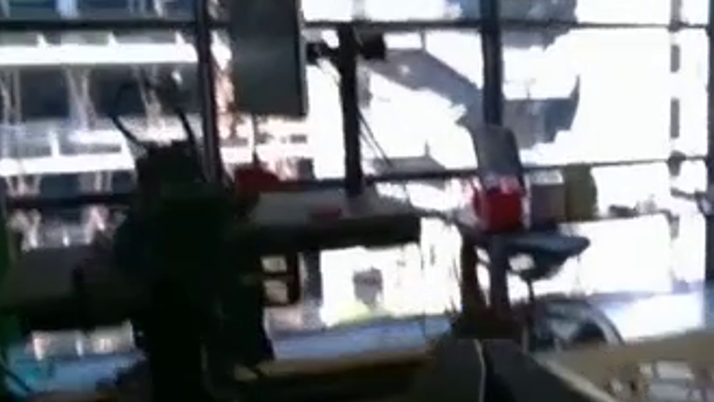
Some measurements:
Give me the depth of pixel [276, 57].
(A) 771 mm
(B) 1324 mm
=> B
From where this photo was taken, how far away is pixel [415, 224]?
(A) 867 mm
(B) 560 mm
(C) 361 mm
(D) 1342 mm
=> D
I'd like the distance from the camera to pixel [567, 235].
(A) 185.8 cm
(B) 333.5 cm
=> B
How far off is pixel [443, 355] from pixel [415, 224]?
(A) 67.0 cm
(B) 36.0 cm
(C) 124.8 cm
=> C
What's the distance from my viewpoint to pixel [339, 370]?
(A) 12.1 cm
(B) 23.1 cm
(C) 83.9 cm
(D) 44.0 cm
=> C
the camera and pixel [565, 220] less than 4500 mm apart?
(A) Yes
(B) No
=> A
